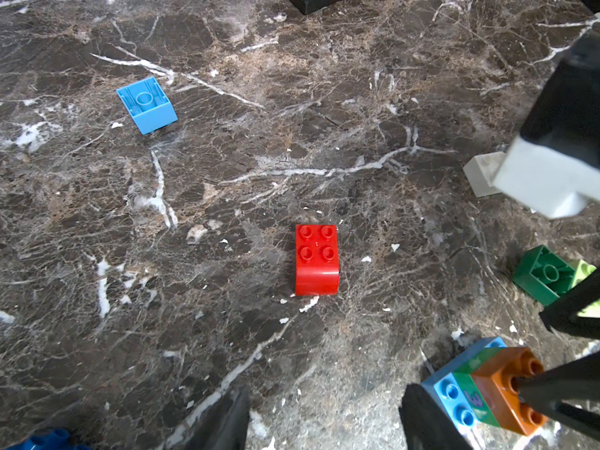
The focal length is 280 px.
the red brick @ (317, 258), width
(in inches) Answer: 1.2
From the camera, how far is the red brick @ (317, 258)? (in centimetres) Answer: 20.3
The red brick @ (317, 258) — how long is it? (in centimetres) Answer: 4.9
